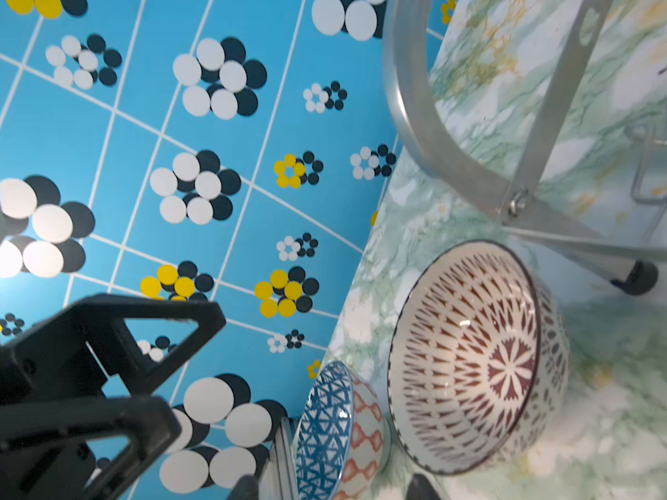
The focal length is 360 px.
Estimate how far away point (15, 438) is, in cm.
11.5
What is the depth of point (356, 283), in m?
0.490
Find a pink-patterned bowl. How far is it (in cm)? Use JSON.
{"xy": [481, 345], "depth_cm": 22.7}
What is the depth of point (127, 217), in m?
0.514
